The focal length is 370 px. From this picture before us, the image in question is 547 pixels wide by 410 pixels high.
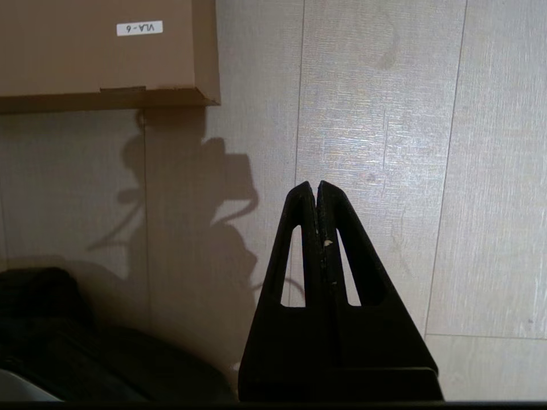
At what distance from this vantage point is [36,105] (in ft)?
1.34

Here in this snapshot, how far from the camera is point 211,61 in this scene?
0.42 metres

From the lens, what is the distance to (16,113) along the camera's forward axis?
48.0cm

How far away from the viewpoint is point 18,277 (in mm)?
488

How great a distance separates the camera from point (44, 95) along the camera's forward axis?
0.35 meters

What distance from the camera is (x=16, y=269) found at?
0.54 meters

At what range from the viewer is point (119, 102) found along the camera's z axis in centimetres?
41.8

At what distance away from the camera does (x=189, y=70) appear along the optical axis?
13.36 inches
